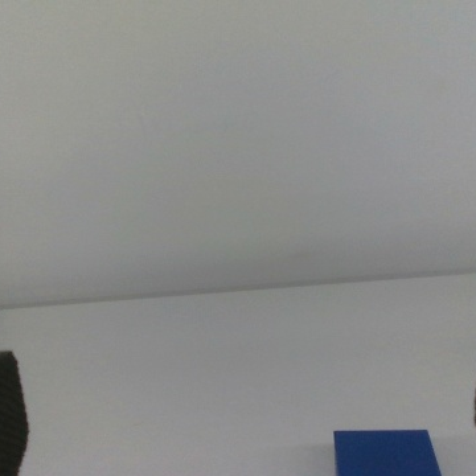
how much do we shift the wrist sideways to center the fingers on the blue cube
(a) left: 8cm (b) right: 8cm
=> (b)
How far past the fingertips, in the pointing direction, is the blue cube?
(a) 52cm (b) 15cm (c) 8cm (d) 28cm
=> (b)
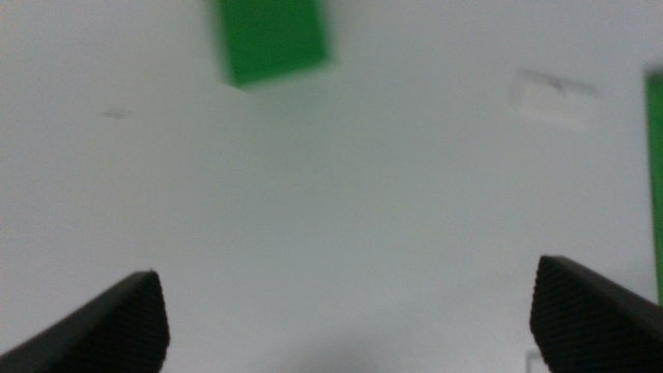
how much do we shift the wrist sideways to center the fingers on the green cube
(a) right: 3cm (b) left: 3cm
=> (b)
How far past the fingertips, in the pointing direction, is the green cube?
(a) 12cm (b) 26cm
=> (a)
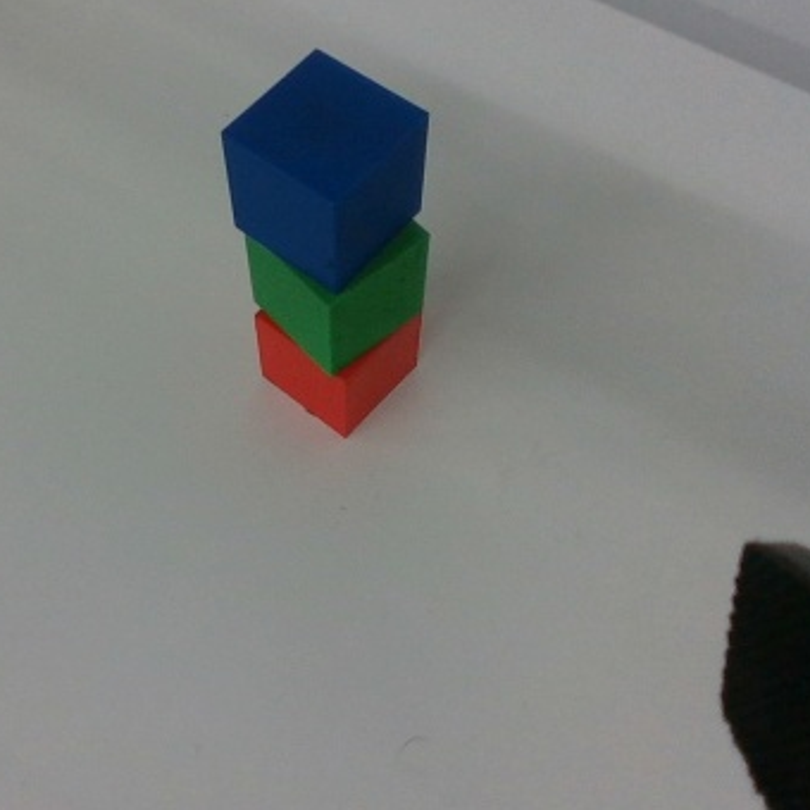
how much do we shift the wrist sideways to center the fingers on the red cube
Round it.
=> Right: 2cm.
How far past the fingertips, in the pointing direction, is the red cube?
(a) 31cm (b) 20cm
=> (a)
